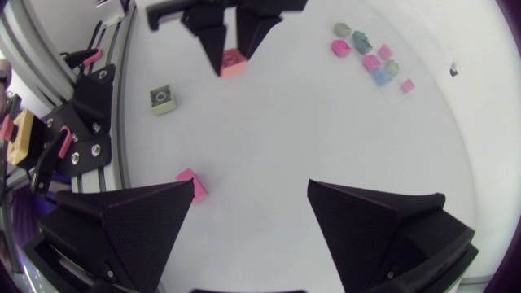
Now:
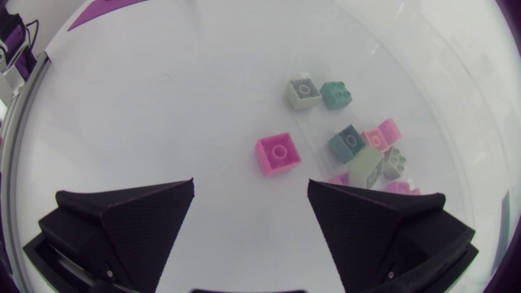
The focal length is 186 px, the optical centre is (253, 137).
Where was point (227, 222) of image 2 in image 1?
[329, 70]
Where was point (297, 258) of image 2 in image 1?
[362, 89]
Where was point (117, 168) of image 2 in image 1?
[266, 49]
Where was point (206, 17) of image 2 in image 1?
out of view
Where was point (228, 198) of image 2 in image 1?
[326, 61]
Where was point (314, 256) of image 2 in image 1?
[368, 91]
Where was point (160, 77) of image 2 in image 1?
hidden
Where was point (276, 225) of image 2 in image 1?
[348, 74]
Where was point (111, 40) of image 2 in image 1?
out of view
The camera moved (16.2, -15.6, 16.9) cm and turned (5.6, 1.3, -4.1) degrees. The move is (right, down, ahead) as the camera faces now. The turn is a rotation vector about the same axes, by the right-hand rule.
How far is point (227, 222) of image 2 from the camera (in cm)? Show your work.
Same point in image 1: (329, 70)
Lens distortion: too large to triangulate
Depth by eye ≈ 14.7 cm
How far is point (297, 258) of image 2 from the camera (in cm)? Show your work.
Same point in image 1: (362, 89)
Lens distortion: too large to triangulate
Depth by eye ≈ 14.0 cm
